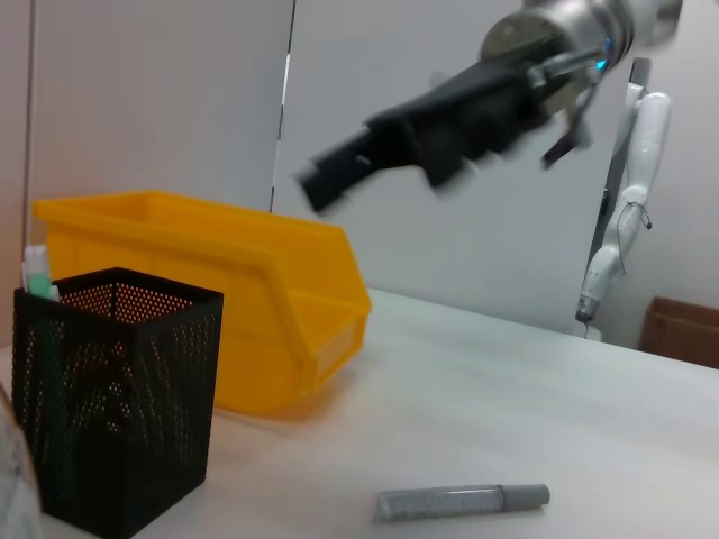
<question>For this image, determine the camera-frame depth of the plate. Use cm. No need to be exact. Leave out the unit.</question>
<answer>Not visible</answer>
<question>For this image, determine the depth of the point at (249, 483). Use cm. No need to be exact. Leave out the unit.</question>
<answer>39</answer>
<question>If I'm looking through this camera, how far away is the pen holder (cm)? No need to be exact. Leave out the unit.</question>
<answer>31</answer>
